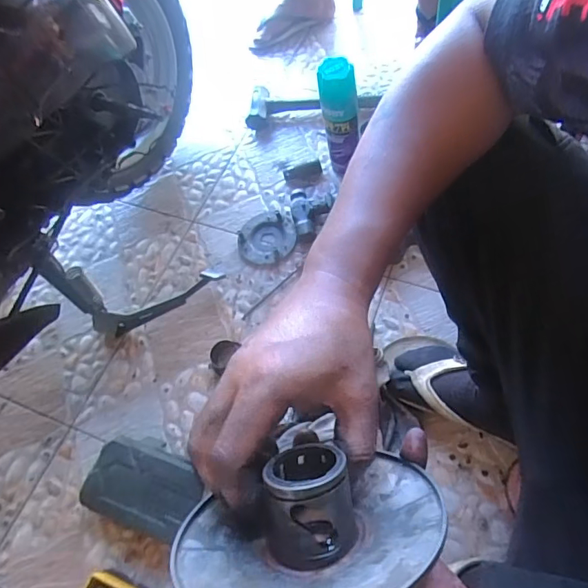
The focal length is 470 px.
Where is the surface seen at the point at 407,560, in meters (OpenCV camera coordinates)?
(0.052, 0.117, 0.221)

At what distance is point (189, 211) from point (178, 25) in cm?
35.8

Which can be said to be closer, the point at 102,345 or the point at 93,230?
the point at 102,345

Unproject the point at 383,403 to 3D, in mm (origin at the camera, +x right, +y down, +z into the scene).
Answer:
(136, 160, 715)

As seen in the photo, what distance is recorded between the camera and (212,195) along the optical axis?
98.7 cm

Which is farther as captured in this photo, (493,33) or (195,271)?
(195,271)

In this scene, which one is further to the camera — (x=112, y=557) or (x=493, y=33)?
(x=112, y=557)

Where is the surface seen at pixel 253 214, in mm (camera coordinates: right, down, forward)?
(-78, -160, 940)

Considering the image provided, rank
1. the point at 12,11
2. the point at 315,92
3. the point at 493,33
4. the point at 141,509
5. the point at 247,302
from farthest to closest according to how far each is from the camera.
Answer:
the point at 315,92 > the point at 247,302 > the point at 141,509 > the point at 12,11 > the point at 493,33

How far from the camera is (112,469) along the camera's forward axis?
73.5 cm

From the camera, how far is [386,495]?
27.5cm

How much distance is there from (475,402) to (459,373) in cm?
5.6

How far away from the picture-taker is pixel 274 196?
0.955 m

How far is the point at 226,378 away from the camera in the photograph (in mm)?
278

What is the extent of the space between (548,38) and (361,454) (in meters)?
0.267

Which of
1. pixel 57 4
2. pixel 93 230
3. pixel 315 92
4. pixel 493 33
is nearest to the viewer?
pixel 493 33

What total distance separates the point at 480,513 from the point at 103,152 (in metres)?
0.772

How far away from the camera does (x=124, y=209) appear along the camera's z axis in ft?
3.307

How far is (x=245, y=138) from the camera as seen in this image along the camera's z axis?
3.435 feet

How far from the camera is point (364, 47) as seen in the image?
1158mm

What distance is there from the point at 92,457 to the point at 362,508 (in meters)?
0.644

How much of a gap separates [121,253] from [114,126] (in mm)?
282

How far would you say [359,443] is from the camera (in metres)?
0.271
